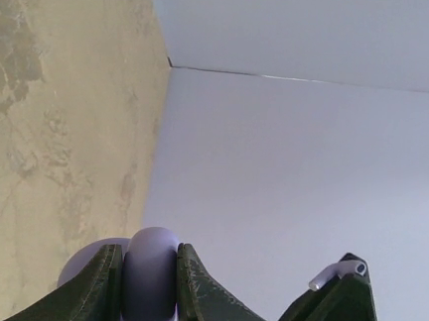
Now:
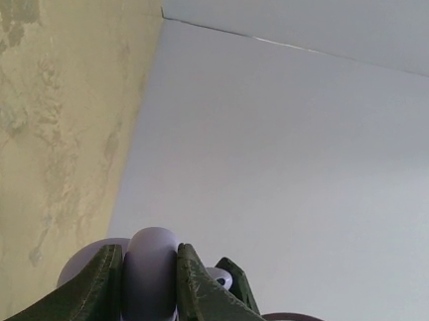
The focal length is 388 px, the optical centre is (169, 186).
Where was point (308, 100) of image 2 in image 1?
[318, 128]
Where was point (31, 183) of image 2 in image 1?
[45, 221]
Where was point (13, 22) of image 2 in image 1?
[18, 81]
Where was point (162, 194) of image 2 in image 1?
[183, 231]
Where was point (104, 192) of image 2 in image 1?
[125, 232]
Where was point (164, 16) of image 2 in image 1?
[172, 65]
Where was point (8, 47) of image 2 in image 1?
[15, 101]
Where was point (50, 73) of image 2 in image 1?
[56, 122]
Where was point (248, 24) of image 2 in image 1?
[251, 63]
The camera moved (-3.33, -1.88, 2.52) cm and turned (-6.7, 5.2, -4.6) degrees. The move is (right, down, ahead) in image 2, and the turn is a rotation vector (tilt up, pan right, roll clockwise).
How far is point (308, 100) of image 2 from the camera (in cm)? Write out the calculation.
In image 1: (318, 128)
Lens distortion: small
Without the rotation = (318, 128) rotated by (6.7, -5.2, 4.6) degrees = (288, 94)
Disparity in x = 288 − 308 = -20 px
Pixels from centre = 288 − 169 = 119 px
Depth = (focal length × move right − pixels from centre × move ahead) ÷ disparity = (388 × (-3.33) − 119 × 2.52) ÷ (-20) = (-1292.04 − 299.88) ÷ (-20) = -1591.92 ÷ (-20) = 79.6 cm
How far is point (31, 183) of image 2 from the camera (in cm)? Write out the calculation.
In image 1: (45, 221)
Lens distortion: small
Without the rotation = (45, 221) rotated by (6.7, -5.2, 4.6) degrees = (5, 164)
Disparity in x = 5 − 31 = -26 px
Pixels from centre = 5 − 169 = -164 px
Depth = (focal length × move right − pixels from centre × move ahead) ÷ disparity = (388 × (-3.33) − (-164) × 2.52) ÷ (-26) = (-1292.04 − (-413.28)) ÷ (-26) = -878.76 ÷ (-26) = 33.8 cm
